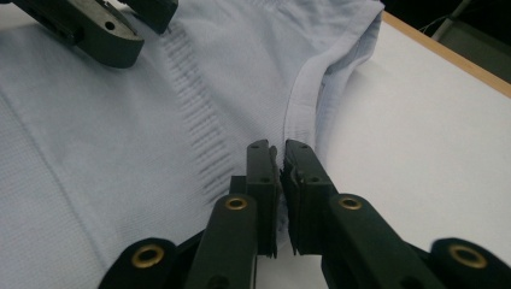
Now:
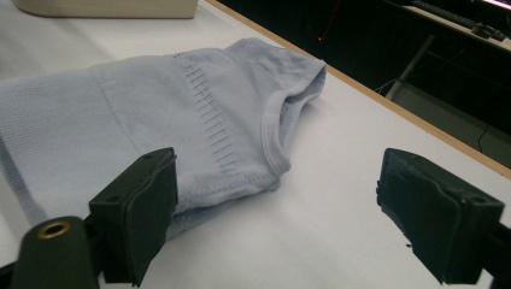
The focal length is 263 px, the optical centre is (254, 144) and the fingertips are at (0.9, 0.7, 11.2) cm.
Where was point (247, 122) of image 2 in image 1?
[262, 127]
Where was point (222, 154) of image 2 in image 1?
[218, 187]
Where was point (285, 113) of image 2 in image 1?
[320, 94]
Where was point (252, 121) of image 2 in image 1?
[270, 124]
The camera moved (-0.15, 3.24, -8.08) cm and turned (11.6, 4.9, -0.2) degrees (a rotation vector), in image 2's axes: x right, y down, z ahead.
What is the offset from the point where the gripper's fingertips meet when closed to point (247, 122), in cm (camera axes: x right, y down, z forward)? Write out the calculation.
Same point in image 1: (262, 127)
Lens distortion: small
With the camera's turn undone = (262, 127) rotated by (-11.6, -4.9, 0.2) degrees = (239, 181)
Disparity in y = 181 - 122 = 59 px
Pixels from centre = 181 - 144 = 37 px
Depth = (focal length * move down - pixels from centre * move ahead) / disparity = (263 * 3.24 - 37 * (-8.08)) / 59 = (852.12 - (-298.96)) / 59 = 1151.08 / 59 = 19.5 cm
Right of the camera = (x - centre x) * depth / focal length = (247 - 254) * 19.5 / 263 = -0.5 cm
Down from the camera = (y - centre y) * depth / focal length = (122 - 144) * 19.5 / 263 = -1.6 cm
Offset = (right, down, depth) - fingertips = (-0.5, -1.6, 19.5) - (0.9, 0.7, 11.2) = (-1.4, -2.3, 8.3) cm
Between the fingers? no
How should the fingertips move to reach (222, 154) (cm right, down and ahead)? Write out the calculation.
Same point in image 1: (218, 187)
Lens distortion: small
With the camera's turn undone = (218, 187) rotated by (-11.6, -4.9, 0.2) degrees = (192, 245)
Disparity in y = 245 - 154 = 91 px
Pixels from centre = 245 - 144 = 101 px
Depth = (focal length * move down - pixels from centre * move ahead) / disparity = (263 * 3.24 - 101 * (-8.08)) / 91 = (852.12 - (-816.08)) / 91 = 1668.2 / 91 = 18.3 cm
Right of the camera = (x - centre x) * depth / focal length = (222 - 254) * 18.3 / 263 = -2.2 cm
Down from the camera = (y - centre y) * depth / focal length = (154 - 144) * 18.3 / 263 = 0.7 cm
Offset = (right, down, depth) - fingertips = (-2.2, 0.7, 18.3) - (0.9, 0.7, 11.2) = (-3.1, 0.0, 7.1) cm
Between the fingers? no
